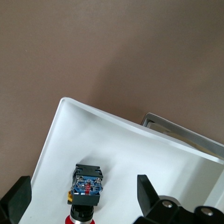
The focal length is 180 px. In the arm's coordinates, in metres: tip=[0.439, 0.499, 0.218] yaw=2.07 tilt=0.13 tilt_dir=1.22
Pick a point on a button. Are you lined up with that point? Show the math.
Button: at (87, 184)
Where the gripper would land: (81, 145)
Offset right in the picture ≈ 0.005 m
Offset up in the picture ≈ -0.037 m
Picture right, in the arm's axes = (cos(yaw), sin(yaw)) = (cos(2.07), sin(2.07)) = (-0.479, 0.878)
Picture up, in the arm's axes = (-sin(yaw), cos(yaw)) = (-0.878, -0.479)
Move = offset right × picture right + offset up × picture up = 0.005 × (-0.479, 0.878) + (-0.037) × (-0.878, -0.479) = (0.030, 0.022) m
Target = tip + move = (0.439, 0.499) + (0.030, 0.022) = (0.469, 0.521) m
Distance to move = √(0.030² + 0.022²) = 0.037 m
Lined up (within 0.02 m)? 0.037 ≥ 0.02, so no
